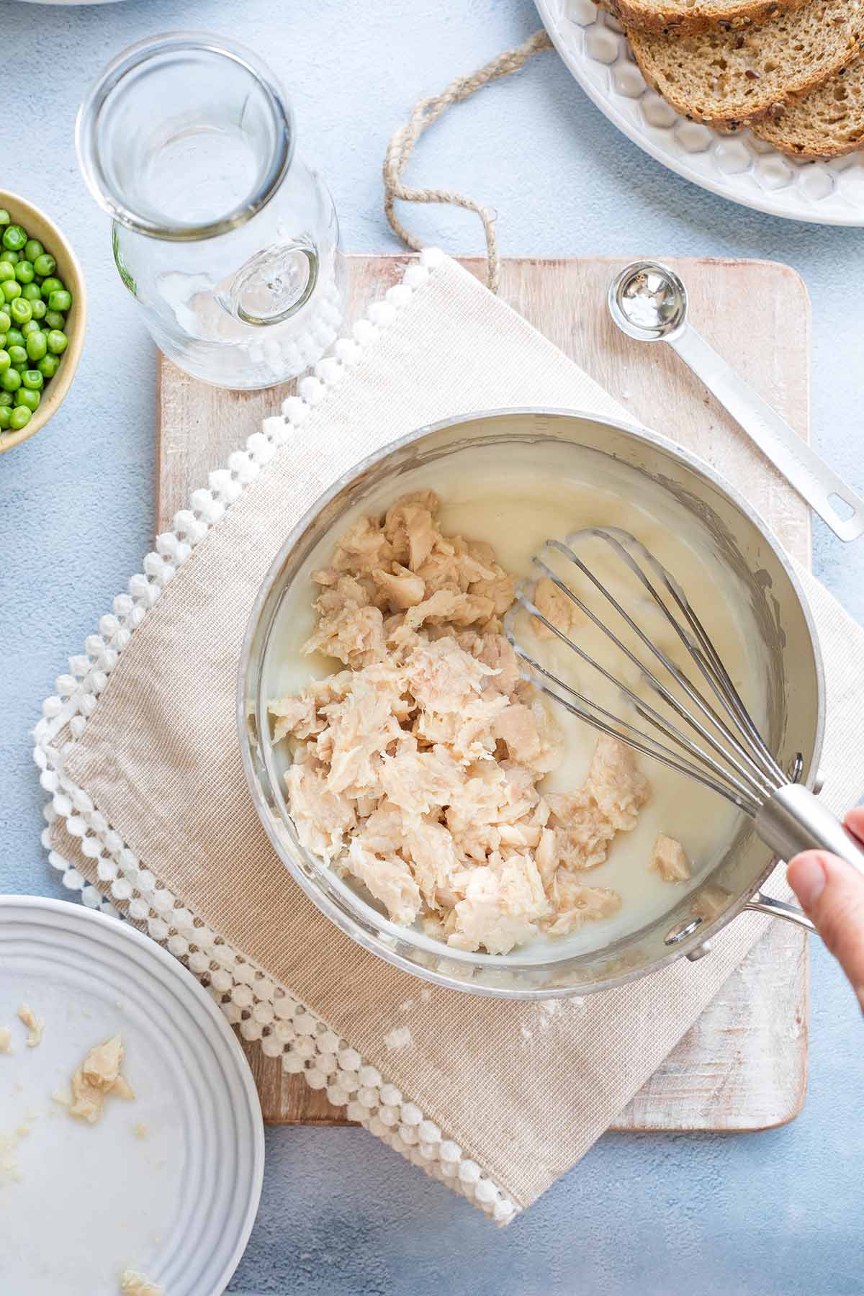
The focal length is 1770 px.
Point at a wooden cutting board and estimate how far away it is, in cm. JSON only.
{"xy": [675, 405], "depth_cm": 65.0}
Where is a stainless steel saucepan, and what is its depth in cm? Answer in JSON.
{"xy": [705, 528], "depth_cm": 58.7}
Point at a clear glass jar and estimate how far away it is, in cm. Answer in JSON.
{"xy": [214, 209], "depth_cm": 61.5}
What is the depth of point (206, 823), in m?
0.624
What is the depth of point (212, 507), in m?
0.629
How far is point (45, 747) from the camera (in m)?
0.642
